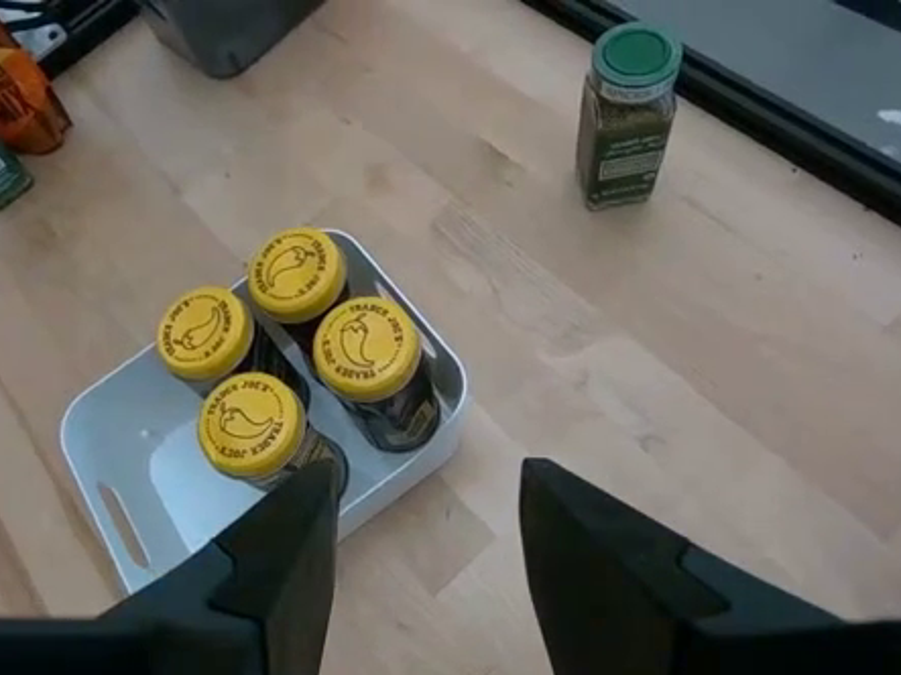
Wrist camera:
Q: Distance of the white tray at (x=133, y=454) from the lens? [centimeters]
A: 41.1 cm
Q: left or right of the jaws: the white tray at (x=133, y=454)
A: Left
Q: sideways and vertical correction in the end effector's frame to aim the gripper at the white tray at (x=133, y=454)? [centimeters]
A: 15.7 cm to the left, 13.7 cm down
